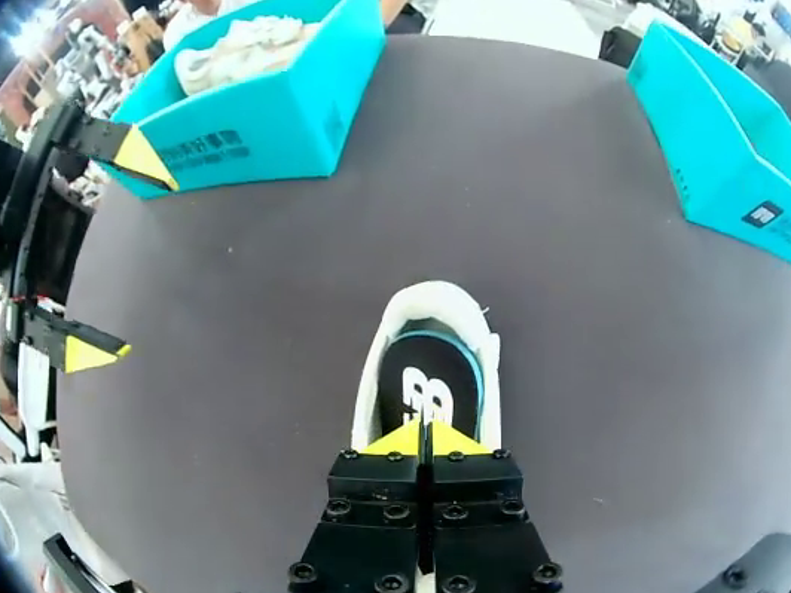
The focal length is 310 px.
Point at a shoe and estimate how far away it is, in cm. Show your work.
Pixel: (430, 370)
Edge pixels: (365, 365), (497, 365)
Size in pixels = 497 − 365 = 132 px
Physical size ≈ 6.9 cm
Depth = focal length × physical size ÷ size in pixels = 310 × 6.9 ÷ 132 = 16.2 cm
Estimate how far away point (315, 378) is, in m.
0.25
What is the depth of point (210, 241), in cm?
28.9
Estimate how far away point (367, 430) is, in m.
0.15
